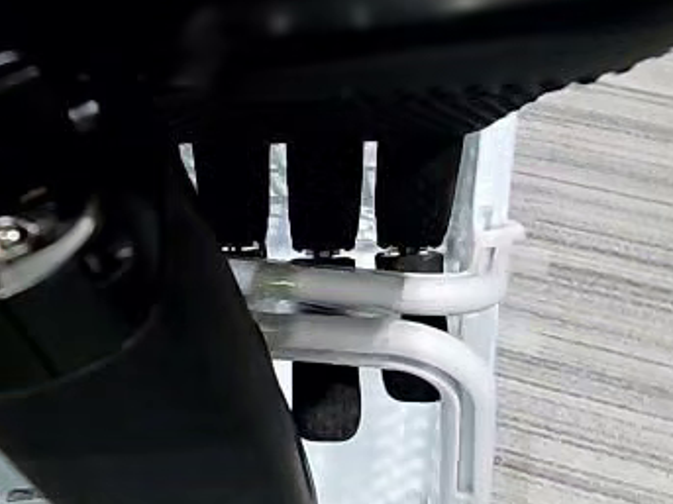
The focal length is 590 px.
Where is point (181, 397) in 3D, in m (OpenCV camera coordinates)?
(-0.016, 0.015, 0.058)

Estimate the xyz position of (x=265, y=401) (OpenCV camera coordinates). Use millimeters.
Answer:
(-8, 18, 68)

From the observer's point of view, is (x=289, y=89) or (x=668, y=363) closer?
(x=289, y=89)

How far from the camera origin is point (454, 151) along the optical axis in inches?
4.65

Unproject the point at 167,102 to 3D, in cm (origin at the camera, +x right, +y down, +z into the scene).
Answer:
(-1.8, -1.5, 6.2)

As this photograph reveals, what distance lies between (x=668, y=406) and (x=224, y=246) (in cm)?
66.0

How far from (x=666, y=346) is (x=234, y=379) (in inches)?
29.04

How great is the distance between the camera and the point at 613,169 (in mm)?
849

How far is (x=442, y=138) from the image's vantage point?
104mm

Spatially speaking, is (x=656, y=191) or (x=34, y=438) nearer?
(x=34, y=438)

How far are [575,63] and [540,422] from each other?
623mm

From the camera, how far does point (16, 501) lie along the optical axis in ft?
1.000

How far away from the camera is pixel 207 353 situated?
5.9 centimetres

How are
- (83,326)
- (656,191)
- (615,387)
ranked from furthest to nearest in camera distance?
(656,191) > (615,387) > (83,326)

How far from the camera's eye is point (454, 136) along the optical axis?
0.347 feet

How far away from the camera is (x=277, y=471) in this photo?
0.232 feet

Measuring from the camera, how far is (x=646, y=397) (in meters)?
0.653

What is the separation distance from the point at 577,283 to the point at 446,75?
72.7 cm

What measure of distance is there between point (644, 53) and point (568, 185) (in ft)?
2.655

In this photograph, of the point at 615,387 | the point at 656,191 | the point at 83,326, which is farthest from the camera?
the point at 656,191

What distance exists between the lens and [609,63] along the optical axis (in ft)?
0.228
